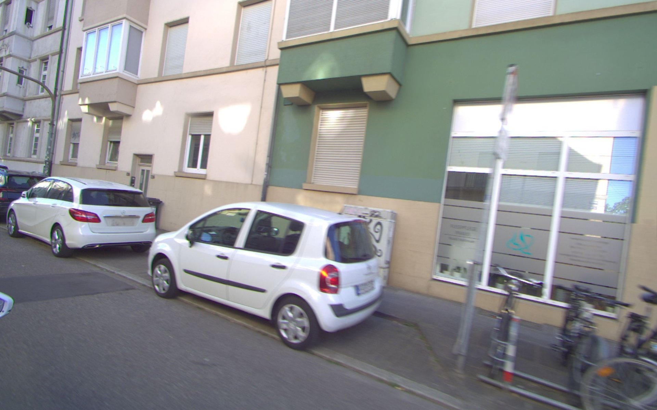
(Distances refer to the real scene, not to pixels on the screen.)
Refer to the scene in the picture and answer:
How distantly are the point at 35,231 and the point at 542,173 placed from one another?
1040cm

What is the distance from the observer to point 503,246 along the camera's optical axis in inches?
255

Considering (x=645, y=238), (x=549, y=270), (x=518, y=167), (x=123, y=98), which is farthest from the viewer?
(x=123, y=98)

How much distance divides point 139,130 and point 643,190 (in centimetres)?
1456

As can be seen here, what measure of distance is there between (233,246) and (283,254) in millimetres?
837

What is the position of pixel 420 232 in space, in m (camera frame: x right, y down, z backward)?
(1.89, 0.36, -7.05)

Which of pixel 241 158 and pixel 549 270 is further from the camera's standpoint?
pixel 241 158

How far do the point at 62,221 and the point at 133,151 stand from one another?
7.21 meters

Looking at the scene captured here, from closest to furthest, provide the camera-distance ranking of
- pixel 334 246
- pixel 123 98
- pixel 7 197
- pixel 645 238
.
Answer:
pixel 334 246
pixel 645 238
pixel 7 197
pixel 123 98

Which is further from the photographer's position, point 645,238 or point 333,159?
point 333,159

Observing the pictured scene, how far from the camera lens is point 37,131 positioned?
60.7ft

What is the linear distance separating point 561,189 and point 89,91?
1629 cm

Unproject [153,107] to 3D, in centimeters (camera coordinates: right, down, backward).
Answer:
(-653, -380, -1247)

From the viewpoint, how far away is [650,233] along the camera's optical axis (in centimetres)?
522

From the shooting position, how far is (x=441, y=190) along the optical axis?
6940 mm

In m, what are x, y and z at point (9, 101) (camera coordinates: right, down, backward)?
(-17.55, -5.95, -18.48)

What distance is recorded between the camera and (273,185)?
30.3 ft

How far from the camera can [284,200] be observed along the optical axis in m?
8.95

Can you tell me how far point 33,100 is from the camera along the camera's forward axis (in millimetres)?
18275

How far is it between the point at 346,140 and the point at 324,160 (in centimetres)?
74

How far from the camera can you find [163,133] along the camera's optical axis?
12.1m

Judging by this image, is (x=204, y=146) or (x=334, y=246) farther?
(x=204, y=146)

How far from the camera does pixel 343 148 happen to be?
841 cm
